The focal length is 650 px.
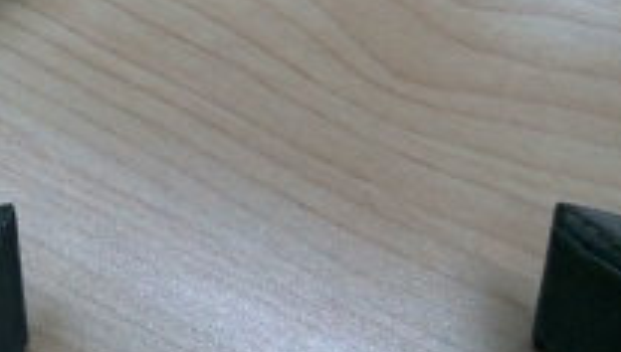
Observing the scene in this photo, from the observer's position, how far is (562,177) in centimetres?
12.4

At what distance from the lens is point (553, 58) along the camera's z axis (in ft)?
0.46

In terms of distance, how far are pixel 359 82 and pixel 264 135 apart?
0.90 inches

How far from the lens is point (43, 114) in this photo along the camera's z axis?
11.9 cm

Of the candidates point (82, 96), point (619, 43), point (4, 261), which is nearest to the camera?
point (4, 261)

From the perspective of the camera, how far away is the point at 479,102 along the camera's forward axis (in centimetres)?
13.1

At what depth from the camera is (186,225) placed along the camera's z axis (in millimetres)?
111

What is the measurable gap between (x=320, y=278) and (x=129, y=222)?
1.35 inches

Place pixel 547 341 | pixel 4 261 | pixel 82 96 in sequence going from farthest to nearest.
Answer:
pixel 82 96, pixel 547 341, pixel 4 261

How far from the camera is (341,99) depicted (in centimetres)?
12.8

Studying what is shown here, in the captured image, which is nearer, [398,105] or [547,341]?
[547,341]

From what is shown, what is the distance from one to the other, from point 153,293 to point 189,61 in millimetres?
50

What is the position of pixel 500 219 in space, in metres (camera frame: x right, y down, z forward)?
(0.032, 0.008, 0.118)

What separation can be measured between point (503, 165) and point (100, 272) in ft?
0.24

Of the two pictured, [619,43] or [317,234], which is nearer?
[317,234]

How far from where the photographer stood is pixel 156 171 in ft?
0.38

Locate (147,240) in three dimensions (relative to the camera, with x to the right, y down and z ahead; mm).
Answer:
(-28, 11, 109)

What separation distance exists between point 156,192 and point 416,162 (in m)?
0.05

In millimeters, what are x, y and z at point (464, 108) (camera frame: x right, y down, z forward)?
(29, -13, 130)

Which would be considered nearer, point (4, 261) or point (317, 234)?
point (4, 261)

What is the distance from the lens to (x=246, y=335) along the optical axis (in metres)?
0.10

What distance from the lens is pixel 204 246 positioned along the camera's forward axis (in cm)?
10.9

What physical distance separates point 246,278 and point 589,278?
51 mm
